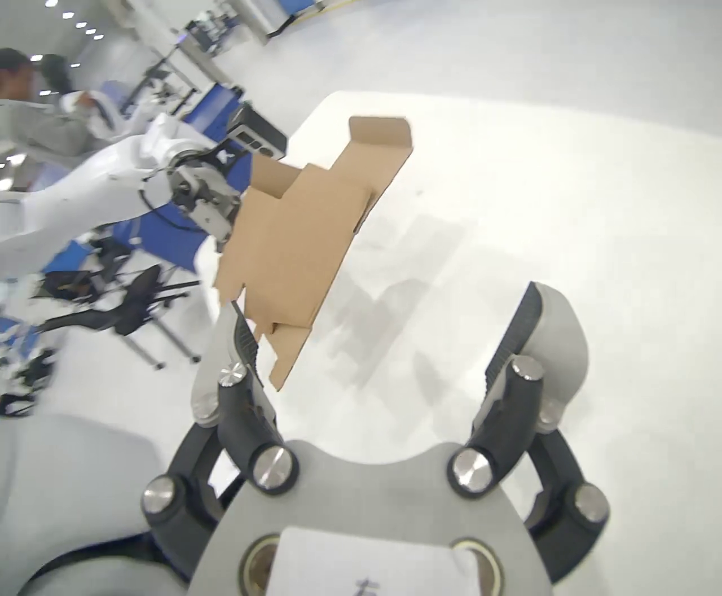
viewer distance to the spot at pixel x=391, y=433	27.1 centimeters
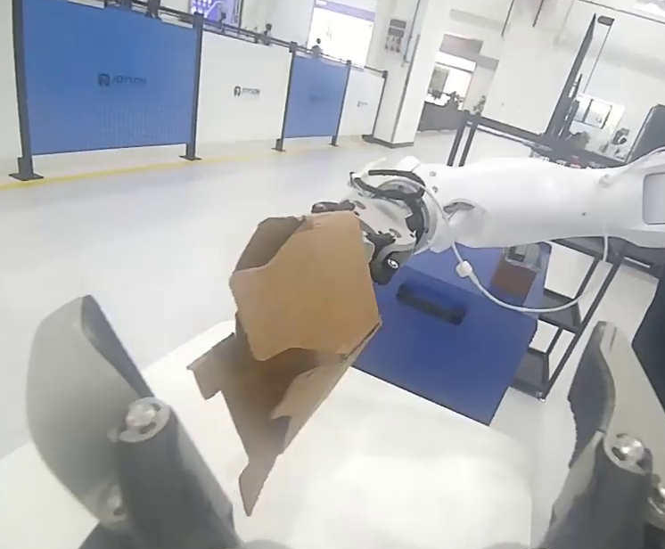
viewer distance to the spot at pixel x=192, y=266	239.9 centimeters
